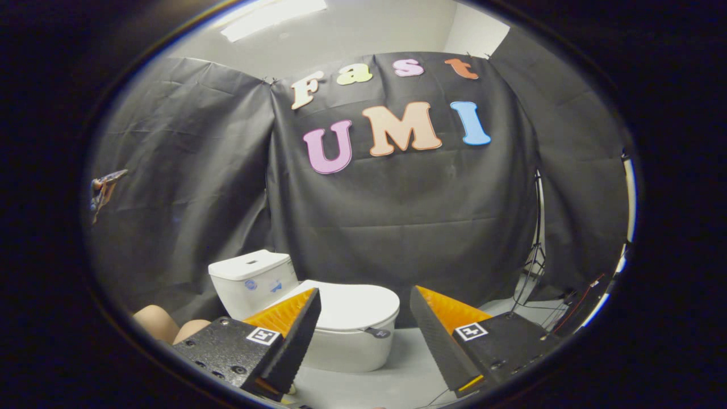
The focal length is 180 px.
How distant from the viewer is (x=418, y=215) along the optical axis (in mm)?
813

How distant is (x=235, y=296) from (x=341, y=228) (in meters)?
0.61

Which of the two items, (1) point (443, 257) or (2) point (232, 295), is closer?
(2) point (232, 295)

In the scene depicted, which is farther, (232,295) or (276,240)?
(276,240)

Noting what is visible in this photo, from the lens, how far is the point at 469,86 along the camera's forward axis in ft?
2.37

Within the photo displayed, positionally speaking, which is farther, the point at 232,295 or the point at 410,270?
the point at 410,270

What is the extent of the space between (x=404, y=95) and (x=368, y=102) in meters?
0.21

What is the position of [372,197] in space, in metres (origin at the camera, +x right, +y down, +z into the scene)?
(0.019, -0.056, 0.860)

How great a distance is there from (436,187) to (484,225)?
0.32 meters

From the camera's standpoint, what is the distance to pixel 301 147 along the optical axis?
949 millimetres

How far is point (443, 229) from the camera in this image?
0.79 metres

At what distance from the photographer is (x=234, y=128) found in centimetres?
75.2

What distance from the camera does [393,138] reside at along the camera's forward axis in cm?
84.3

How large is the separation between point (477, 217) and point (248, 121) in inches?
56.88

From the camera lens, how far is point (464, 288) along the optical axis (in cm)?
76.1

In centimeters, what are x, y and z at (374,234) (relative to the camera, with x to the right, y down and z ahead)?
(2.7, 14.3, 85.4)

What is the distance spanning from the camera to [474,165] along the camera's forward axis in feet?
2.48

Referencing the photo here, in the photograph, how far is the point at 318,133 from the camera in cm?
93.2

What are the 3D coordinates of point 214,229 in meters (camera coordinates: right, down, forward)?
(-0.702, 0.110, 0.606)

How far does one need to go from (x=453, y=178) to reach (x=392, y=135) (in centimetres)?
38.3

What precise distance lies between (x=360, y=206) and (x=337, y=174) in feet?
0.74
